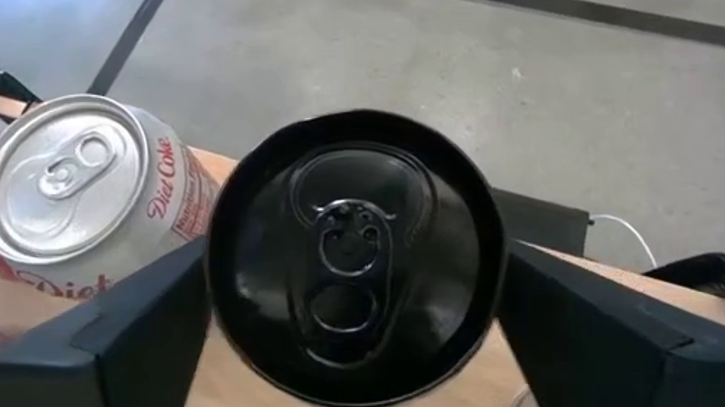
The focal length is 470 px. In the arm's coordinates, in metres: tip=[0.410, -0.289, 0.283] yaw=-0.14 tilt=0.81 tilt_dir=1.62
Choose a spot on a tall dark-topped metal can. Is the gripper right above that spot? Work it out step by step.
Tall dark-topped metal can: pixel (350, 255)
Going straight down, the gripper lands at: (361, 260)
Offset right in the image ≈ 0.001 m
Offset up in the image ≈ -0.005 m
Image right, in the arm's axes = (cos(yaw), sin(yaw)) = (cos(-0.14), sin(-0.14)) = (0.990, -0.140)
Image up, in the arm's axes = (-sin(yaw), cos(yaw)) = (0.140, 0.990)
Move = offset right · image right + offset up · image up = 0.001 · (0.990, -0.140) + (-0.005) · (0.140, 0.990) = (0.000, -0.005) m
New position = tip + move = (0.410, -0.289) + (0.000, -0.005) = (0.410, -0.294) m
Distance to move = √(0.000² + (-0.005)²) = 0.005 m
Lined up (within 0.02 m)? 0.005 < 0.02, so yes
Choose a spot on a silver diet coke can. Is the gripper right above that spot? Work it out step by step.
Silver diet coke can: pixel (78, 190)
Going straight down, the gripper lands at: (361, 260)
Offset right in the image ≈ -0.080 m
Offset up in the image ≈ 0.024 m
Image right, in the arm's axes = (cos(yaw), sin(yaw)) = (cos(-0.14), sin(-0.14)) = (0.990, -0.140)
Image up, in the arm's axes = (-sin(yaw), cos(yaw)) = (0.140, 0.990)
Move = offset right · image right + offset up · image up = -0.080 · (0.990, -0.140) + 0.024 · (0.140, 0.990) = (-0.076, 0.035) m
New position = tip + move = (0.410, -0.289) + (-0.076, 0.035) = (0.334, -0.254) m
Distance to move = √((-0.076)² + 0.035²) = 0.084 m
Lined up (within 0.02 m)? 0.084 ≥ 0.02, so no
